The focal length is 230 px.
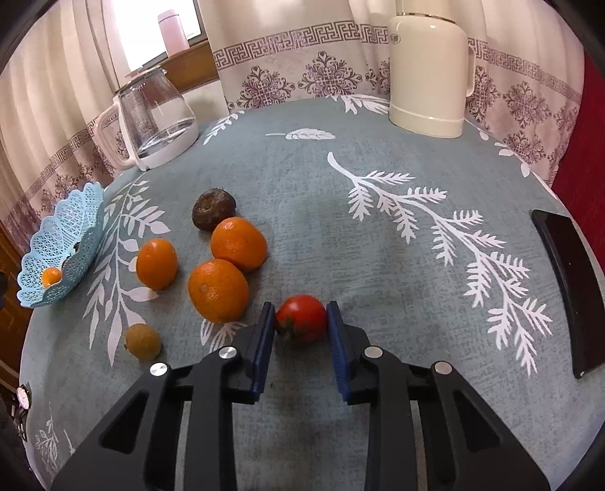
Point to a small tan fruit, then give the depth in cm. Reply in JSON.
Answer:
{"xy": [142, 341], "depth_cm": 11.8}

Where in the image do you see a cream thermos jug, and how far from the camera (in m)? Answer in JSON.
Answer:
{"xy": [429, 68], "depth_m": 0.197}

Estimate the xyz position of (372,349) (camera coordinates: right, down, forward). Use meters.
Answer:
(0.026, 0.036, 0.075)

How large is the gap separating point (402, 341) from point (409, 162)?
18.6cm

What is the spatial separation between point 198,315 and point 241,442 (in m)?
0.090

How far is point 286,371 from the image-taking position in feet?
0.371

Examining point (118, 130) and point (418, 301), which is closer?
point (418, 301)

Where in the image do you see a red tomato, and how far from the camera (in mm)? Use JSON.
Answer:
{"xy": [301, 318], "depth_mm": 108}

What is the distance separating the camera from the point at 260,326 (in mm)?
94

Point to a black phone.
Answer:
(570,287)

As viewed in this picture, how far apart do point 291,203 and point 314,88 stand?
41.9 centimetres

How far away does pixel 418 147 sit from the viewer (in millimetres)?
239

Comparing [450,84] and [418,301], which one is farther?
[450,84]

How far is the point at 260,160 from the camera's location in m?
0.266

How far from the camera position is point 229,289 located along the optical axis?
0.125 meters

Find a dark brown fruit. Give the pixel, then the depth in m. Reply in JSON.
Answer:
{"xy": [213, 214], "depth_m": 0.190}

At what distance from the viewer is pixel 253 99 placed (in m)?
0.455

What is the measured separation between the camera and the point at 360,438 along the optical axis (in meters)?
0.083

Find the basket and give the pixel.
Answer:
[64, 241]

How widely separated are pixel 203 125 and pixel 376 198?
468 millimetres

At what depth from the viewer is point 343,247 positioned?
6.37 inches

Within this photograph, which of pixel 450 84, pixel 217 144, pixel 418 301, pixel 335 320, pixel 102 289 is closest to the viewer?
pixel 335 320

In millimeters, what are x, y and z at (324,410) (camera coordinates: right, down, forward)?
(12, 81, 96)
